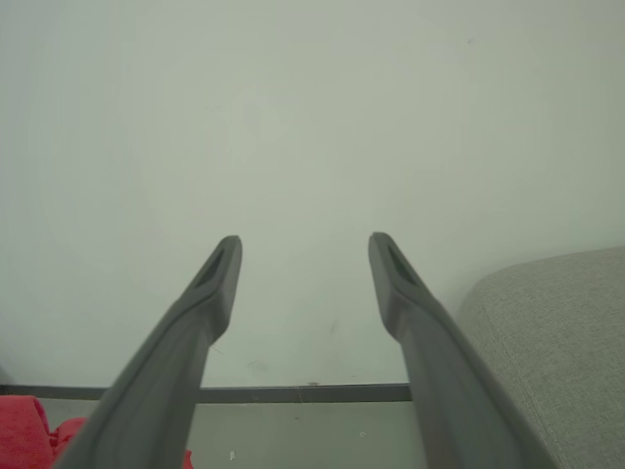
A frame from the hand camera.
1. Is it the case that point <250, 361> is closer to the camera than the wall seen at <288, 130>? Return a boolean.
false
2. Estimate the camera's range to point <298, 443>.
about 602 millimeters
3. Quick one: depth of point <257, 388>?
about 686 millimeters
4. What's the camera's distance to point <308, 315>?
about 571 millimeters
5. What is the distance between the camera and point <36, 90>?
about 447 millimeters
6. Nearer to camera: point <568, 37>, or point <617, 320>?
point <617, 320>
